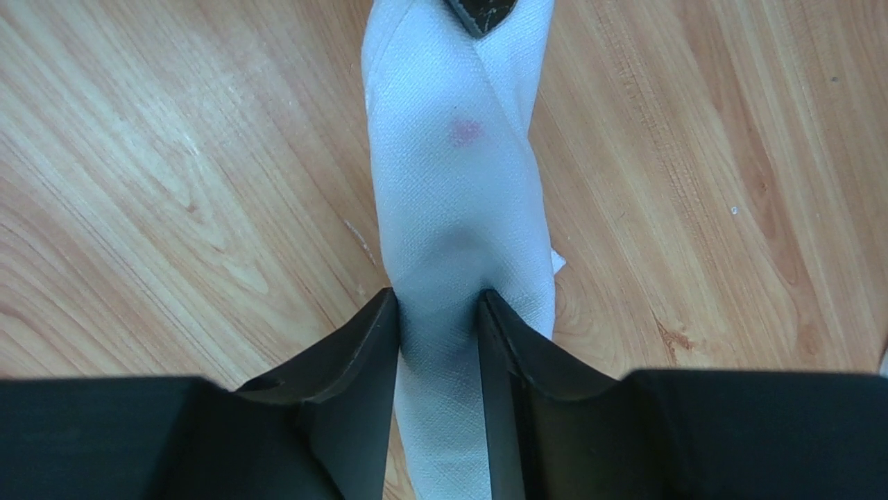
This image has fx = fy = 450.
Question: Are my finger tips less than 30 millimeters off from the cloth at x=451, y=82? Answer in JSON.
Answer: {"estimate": false}

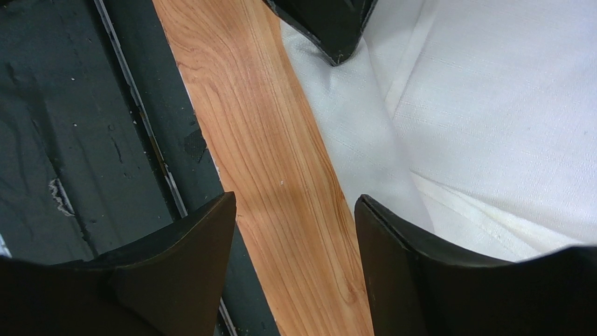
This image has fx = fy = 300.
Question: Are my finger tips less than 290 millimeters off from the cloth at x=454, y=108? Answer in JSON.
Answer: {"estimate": true}

